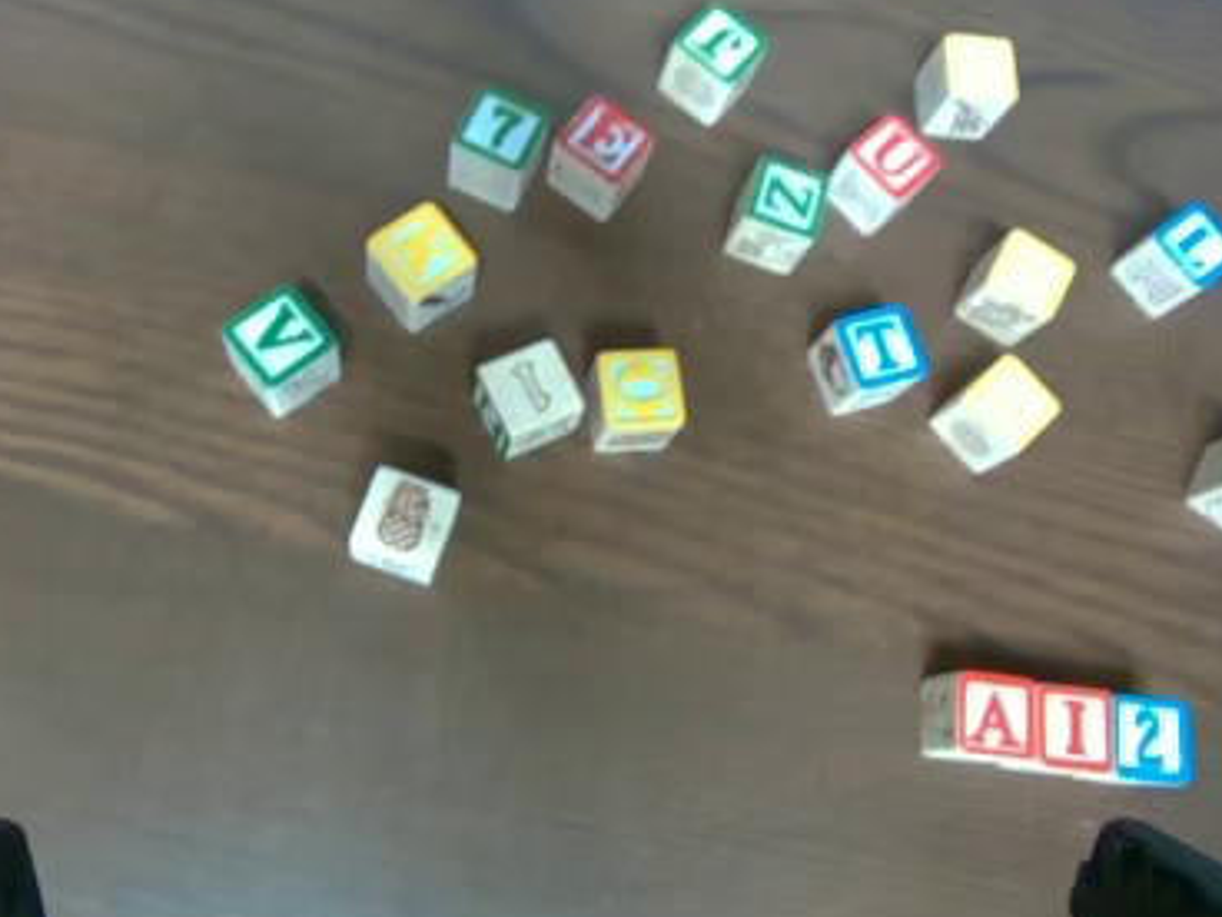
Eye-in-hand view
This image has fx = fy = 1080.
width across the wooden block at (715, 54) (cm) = 3.4
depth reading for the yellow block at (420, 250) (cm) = 39.5
